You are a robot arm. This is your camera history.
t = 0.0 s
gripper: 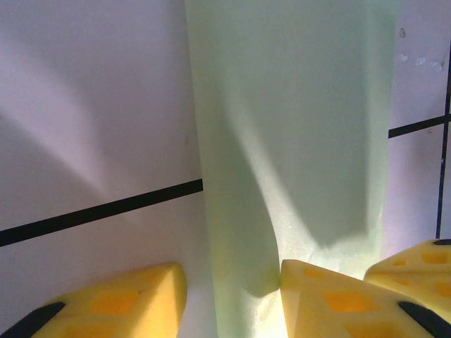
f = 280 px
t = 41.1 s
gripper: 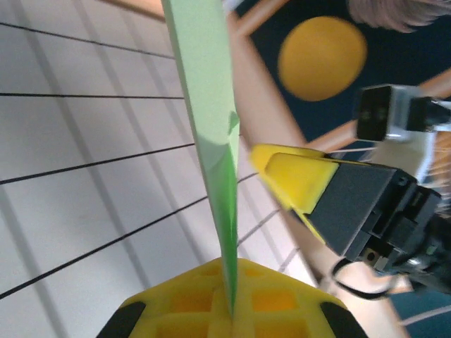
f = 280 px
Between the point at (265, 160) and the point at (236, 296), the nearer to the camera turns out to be the point at (236, 296).
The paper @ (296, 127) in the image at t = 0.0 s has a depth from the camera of 10 centimeters.
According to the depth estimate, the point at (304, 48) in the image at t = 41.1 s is 63 centimeters from the camera.
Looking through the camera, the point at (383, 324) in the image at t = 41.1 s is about 65 centimeters away.
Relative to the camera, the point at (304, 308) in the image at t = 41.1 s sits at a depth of 6 centimeters.
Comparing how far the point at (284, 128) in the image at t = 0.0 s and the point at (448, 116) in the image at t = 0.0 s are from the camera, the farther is the point at (448, 116) in the image at t = 0.0 s.
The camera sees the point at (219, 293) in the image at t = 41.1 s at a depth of 7 centimeters.
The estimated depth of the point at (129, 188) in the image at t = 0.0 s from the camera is 8 centimeters.
